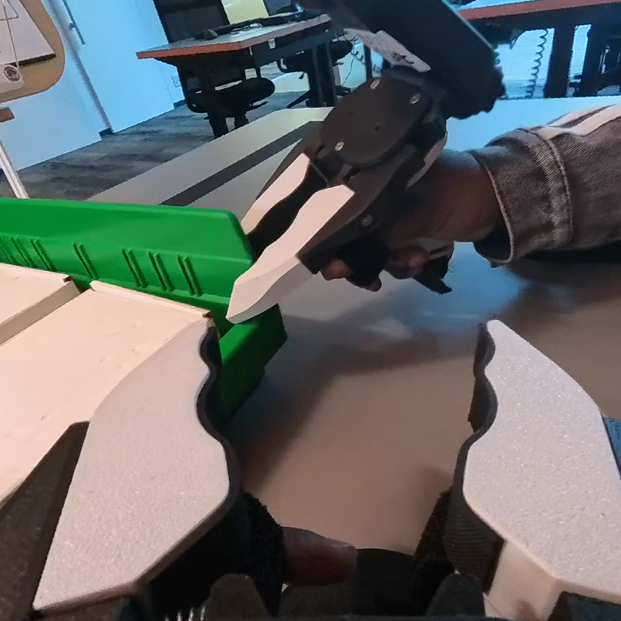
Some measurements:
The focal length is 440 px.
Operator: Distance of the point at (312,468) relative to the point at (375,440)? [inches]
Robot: Roughly 1.4 in.
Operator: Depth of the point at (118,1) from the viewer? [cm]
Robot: Roughly 490.6 cm from the viewpoint.
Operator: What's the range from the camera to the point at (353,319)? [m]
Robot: It's roughly 0.309 m from the lens.
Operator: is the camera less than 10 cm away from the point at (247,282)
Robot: no
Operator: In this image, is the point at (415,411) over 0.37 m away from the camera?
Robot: no
